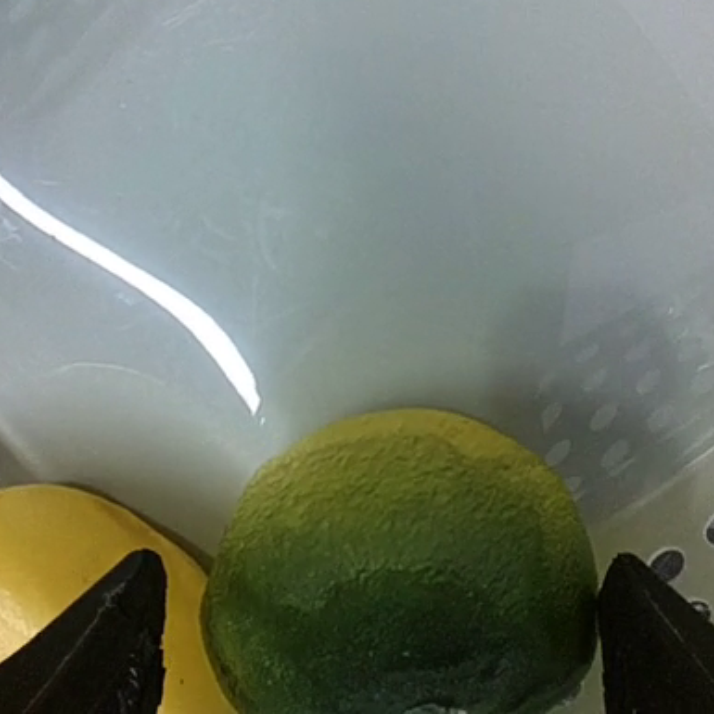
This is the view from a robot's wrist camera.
Hey, is the yellow lemon at (0, 585) within 36 millimetres of your fingertips right now? -> No.
Does the hand have to go higher or lower in its camera image to point at the round green lime at (399, 557)? -> Up.
